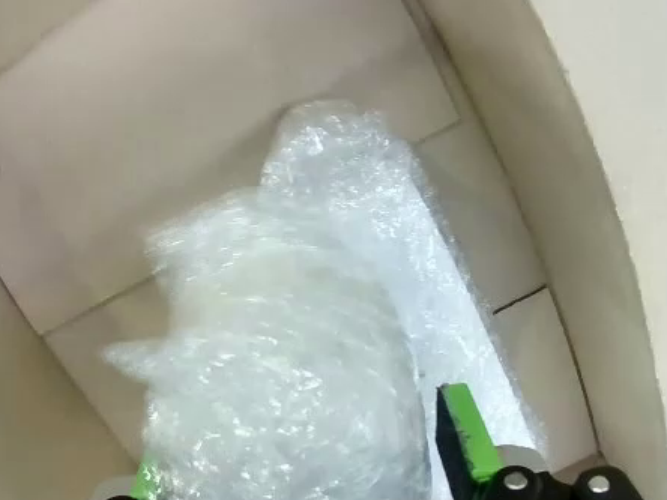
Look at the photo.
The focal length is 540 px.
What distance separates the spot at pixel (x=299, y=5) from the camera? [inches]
About 8.4 in from the camera.
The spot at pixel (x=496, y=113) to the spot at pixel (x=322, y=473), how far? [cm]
About 15.0 cm apart.
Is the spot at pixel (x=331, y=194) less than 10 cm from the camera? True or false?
False
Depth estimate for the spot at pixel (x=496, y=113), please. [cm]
19.9 cm or so.
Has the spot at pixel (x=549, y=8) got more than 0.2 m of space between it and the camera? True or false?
False
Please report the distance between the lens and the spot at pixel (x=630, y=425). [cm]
Close to 20.7 cm.
